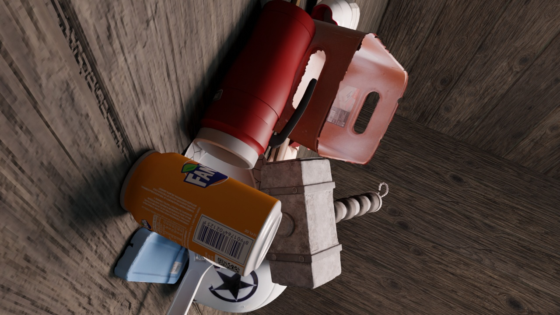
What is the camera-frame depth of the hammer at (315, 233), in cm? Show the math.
Edge pixels: (318, 157), (318, 286)
Physical span across the line of sight: about 21.5 cm
Span in the image = 286 - 157 = 129 px
Focal length: about 400 px
Depth = focal length * physical span / span in the image = 400 * 21.5 / 129 = 66.7 cm
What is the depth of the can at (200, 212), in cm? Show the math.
Edge pixels: (127, 176), (271, 243)
Physical span across the line of sight: about 15.5 cm
Span in the image = sqrt((271 - 127)^2 + (243 - 176)^2) = 159 px
Depth = focal length * physical span / span in the image = 400 * 15.5 / 159 = 39.0 cm
